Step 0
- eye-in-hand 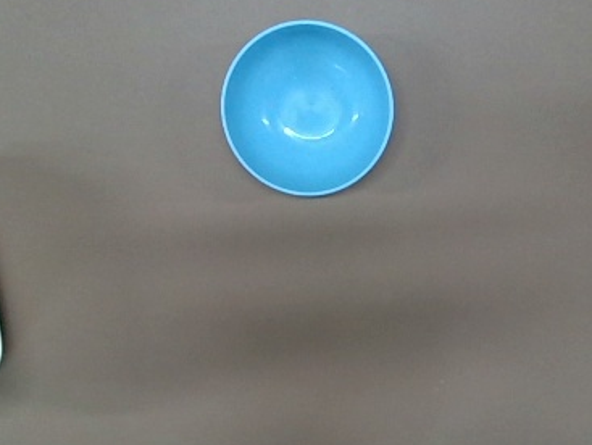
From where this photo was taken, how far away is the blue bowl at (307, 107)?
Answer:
Approximately 0.531 m.
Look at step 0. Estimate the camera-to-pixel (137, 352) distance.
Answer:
Approximately 0.609 m.
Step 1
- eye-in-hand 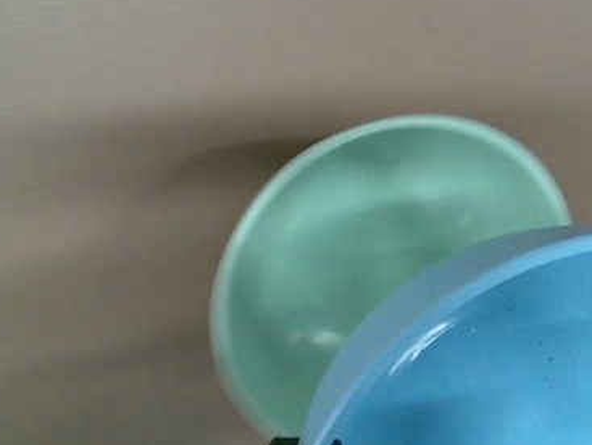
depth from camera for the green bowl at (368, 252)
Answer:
Approximately 0.268 m.
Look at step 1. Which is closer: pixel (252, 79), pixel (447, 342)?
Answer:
Pixel (447, 342).
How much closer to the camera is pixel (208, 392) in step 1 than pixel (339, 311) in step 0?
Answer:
0.305 m.
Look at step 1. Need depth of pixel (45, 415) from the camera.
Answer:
Approximately 0.267 m.
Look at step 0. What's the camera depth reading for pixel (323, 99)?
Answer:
Approximately 0.529 m.
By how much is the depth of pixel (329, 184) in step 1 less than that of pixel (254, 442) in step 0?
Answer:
0.370 m.
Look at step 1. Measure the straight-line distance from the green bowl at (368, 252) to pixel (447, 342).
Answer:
Approximately 0.100 m.
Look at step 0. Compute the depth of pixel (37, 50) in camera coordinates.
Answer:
Approximately 0.548 m.
